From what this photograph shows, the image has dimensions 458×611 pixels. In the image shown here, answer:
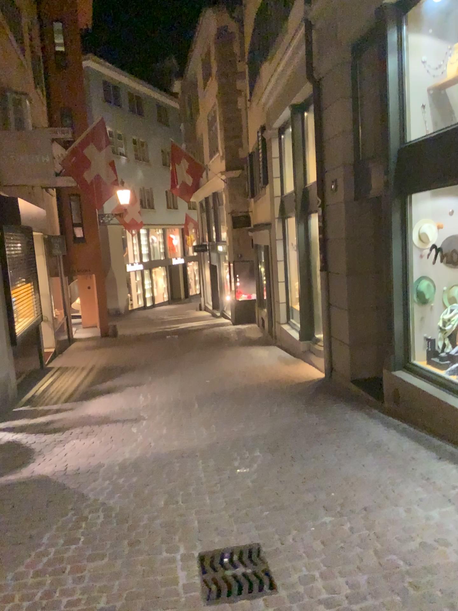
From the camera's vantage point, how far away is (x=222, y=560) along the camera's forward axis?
2.88 m

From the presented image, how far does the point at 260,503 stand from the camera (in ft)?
11.6

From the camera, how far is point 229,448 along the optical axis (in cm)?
470

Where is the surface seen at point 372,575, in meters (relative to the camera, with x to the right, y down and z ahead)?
(0.74, 1.42, 2.61)

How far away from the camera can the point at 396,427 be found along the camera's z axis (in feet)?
16.0

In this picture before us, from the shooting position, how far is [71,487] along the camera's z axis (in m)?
4.03

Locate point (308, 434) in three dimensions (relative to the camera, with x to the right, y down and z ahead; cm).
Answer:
(76, 130, 486)

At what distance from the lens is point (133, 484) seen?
401 cm

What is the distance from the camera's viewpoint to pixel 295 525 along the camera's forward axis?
10.5ft

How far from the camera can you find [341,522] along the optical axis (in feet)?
10.4

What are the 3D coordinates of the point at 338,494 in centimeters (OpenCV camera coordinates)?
(78, 137, 358)

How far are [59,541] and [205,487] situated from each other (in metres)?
1.13

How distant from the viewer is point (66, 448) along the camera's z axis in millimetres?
4945

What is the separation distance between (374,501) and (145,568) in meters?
1.57
